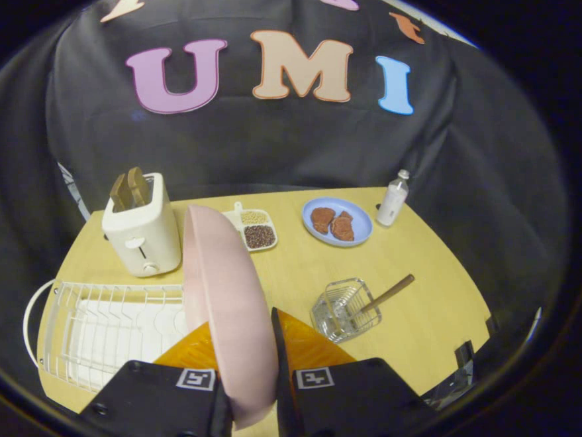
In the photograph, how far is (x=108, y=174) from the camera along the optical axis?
0.590 meters

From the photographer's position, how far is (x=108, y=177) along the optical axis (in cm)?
59.9

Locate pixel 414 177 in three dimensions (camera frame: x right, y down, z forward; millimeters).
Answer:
(616, -236, 932)

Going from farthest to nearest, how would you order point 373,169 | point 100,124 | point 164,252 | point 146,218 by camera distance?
point 373,169, point 100,124, point 164,252, point 146,218

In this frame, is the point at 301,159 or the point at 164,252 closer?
the point at 164,252

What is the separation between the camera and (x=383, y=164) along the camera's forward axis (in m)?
0.864

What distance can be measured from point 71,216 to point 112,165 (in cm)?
39.9

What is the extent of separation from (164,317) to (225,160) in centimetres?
61.4

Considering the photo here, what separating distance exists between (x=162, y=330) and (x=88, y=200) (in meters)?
0.797

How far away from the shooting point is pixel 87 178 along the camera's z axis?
0.559 m

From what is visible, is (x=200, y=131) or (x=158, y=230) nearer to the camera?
(x=158, y=230)

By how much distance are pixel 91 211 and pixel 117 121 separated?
19.52 inches

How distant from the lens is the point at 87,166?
0.524 m

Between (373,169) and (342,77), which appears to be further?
(373,169)

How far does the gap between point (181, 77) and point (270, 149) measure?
0.428 meters

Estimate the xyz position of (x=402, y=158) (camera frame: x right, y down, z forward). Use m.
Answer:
(0.512, -0.309, 0.857)

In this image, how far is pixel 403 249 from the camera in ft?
1.855

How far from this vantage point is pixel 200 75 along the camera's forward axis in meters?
0.480

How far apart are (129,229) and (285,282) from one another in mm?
330

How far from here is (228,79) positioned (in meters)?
0.517

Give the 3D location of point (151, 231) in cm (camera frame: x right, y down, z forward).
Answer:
(-24.4, 2.3, 32.4)

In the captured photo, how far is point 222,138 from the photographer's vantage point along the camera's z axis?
2.171ft

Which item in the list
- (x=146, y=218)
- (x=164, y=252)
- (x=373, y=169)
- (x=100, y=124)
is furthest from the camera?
(x=373, y=169)
